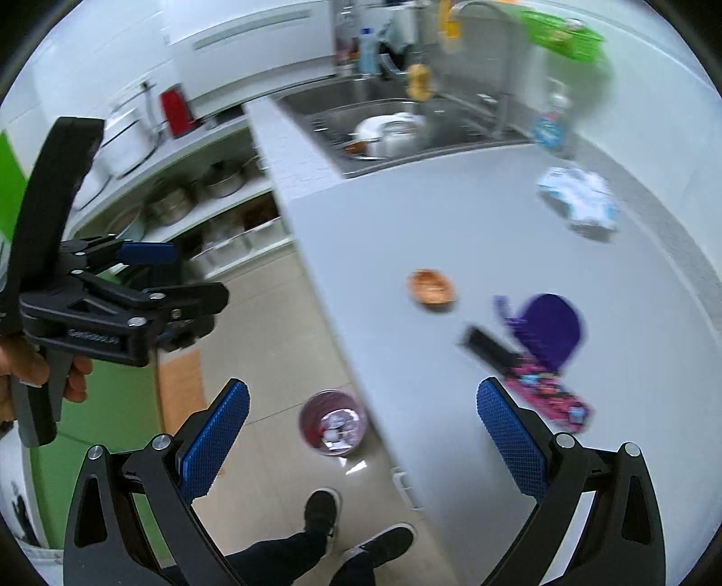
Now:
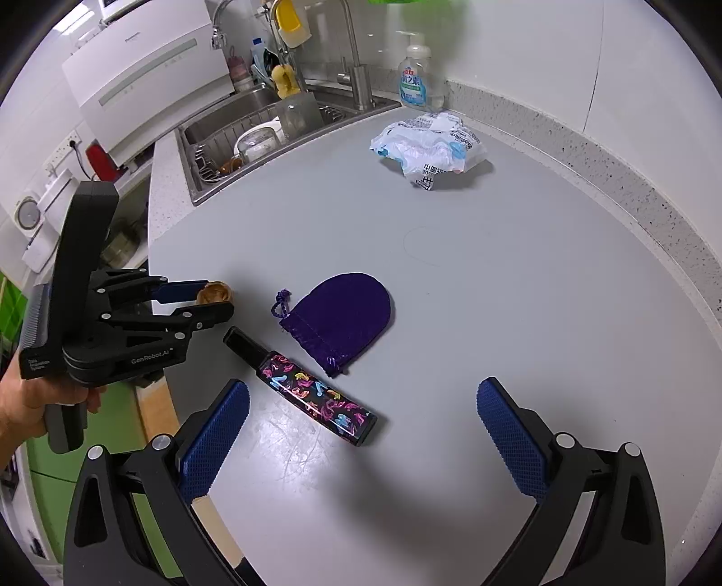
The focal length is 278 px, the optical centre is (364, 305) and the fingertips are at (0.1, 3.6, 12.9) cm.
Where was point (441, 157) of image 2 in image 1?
[601, 214]
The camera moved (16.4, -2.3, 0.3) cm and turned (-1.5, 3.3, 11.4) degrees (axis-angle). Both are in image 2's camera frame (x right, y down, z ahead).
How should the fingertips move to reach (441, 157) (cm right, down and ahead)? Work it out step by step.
Match in image 1: (601, 214)
Lens distortion: too large to triangulate
Estimated depth ≈ 23.3 cm
Right of the camera ≈ 7.4 cm
Down from the camera ≈ -14.3 cm
Offset = (right, down, depth) − fingertips = (7.4, -14.3, 23.3) − (0.1, 3.6, 12.9) = (7.3, -17.9, 10.4) cm
Is that point where the fingertips would close? no
